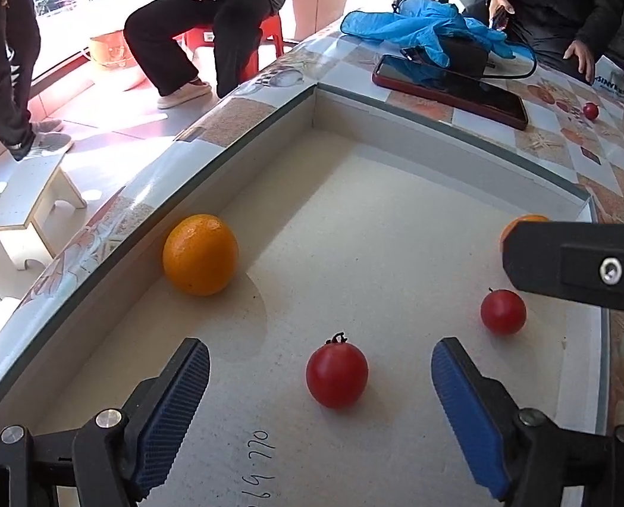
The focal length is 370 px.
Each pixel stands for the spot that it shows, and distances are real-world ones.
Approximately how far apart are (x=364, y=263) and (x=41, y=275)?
17.6cm

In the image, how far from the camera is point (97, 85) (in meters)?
1.44

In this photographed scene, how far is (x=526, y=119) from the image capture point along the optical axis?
29.8 centimetres

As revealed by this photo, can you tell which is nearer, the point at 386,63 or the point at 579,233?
the point at 579,233

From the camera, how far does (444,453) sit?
12.3cm

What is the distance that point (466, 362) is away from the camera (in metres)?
0.10

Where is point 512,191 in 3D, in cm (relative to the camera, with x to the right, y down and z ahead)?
(13.3, -4.1, 21.6)

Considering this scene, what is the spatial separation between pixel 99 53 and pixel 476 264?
69.93 inches

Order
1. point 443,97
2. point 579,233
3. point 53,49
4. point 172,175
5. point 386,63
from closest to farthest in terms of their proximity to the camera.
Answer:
point 579,233, point 172,175, point 443,97, point 386,63, point 53,49

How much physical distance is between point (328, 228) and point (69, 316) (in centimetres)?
13.4

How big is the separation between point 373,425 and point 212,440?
62 mm

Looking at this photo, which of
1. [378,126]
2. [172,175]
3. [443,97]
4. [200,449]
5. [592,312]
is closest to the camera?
[200,449]

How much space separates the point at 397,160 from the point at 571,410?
18.7 cm

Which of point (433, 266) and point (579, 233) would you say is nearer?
point (579, 233)

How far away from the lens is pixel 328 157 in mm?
236

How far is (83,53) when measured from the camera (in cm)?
136.0

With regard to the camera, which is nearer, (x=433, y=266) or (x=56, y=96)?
(x=433, y=266)

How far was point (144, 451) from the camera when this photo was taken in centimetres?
6.4

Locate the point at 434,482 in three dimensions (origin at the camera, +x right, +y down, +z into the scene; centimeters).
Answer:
(4.6, 8.8, 11.5)

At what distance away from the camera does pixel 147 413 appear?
73mm

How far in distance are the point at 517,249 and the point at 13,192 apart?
1058mm

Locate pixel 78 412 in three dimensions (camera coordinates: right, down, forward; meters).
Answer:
(-0.098, 0.067, 0.120)

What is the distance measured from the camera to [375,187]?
0.22m
